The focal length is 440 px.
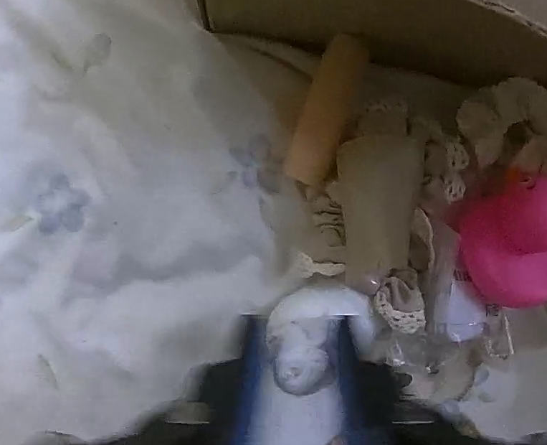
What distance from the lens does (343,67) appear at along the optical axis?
0.441 ft

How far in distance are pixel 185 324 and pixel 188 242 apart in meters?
0.028

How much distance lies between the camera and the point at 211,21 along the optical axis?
140mm

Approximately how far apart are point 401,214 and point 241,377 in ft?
0.237

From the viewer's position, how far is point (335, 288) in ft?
0.454

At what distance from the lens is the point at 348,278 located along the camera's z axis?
0.135 metres

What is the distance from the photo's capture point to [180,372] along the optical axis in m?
0.144

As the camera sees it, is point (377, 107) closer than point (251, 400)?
No

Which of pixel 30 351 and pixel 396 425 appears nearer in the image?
pixel 396 425

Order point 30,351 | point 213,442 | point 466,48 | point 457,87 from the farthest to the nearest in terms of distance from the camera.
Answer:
point 457,87, point 30,351, point 466,48, point 213,442

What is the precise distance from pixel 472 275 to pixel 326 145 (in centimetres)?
7.2

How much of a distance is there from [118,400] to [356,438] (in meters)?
0.098

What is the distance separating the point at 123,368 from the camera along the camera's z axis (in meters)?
0.142

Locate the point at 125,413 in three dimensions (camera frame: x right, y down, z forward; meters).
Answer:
(-0.053, 0.067, 0.140)

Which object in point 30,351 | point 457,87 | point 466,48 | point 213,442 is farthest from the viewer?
point 457,87

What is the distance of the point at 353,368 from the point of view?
0.331ft

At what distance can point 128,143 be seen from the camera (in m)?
0.146

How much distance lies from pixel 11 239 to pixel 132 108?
0.065m

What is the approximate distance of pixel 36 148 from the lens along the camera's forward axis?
5.57 inches

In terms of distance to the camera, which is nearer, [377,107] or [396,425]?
[396,425]

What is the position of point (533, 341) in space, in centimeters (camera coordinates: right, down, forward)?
(11.6, 5.5, 16.9)

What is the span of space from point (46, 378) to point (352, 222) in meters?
0.119

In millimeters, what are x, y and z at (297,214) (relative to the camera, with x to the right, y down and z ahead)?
(8, -3, 155)
